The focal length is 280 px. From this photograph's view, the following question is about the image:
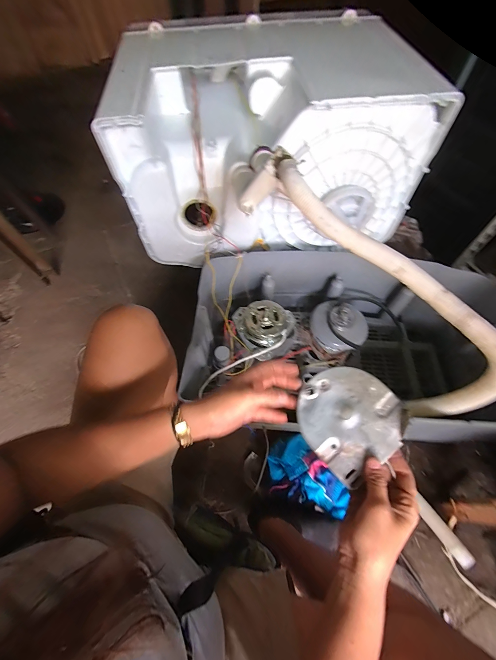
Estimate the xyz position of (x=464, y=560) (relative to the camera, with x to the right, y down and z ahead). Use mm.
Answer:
(488, 519, 620)

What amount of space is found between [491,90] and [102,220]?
1459 mm

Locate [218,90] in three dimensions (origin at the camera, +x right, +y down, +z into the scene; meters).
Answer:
(-0.088, -0.704, 0.807)

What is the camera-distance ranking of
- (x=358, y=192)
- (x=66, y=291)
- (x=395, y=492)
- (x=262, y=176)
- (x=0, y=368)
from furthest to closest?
(x=66, y=291), (x=0, y=368), (x=358, y=192), (x=262, y=176), (x=395, y=492)

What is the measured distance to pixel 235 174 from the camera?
623mm

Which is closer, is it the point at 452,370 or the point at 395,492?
the point at 395,492

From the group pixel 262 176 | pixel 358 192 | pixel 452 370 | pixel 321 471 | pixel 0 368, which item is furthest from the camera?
pixel 0 368

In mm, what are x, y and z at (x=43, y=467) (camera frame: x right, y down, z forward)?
(-232, 156, 312)

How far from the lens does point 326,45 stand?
71.5 cm

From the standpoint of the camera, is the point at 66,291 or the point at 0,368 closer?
the point at 0,368

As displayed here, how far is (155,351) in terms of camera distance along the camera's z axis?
1.456 feet

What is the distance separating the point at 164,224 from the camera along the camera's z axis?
0.753 meters

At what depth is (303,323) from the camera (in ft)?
2.896

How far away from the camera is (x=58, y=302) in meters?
1.052

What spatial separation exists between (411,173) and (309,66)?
35.7 centimetres

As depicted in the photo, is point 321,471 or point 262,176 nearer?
point 262,176

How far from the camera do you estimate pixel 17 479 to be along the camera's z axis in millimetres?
300

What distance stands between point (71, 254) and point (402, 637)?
4.665ft

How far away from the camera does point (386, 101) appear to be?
55.3 centimetres

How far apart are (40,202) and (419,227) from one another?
5.413 ft

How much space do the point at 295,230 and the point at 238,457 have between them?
0.661 m

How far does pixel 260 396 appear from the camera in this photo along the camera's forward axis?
0.346 meters

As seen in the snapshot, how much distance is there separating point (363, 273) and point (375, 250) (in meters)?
0.450
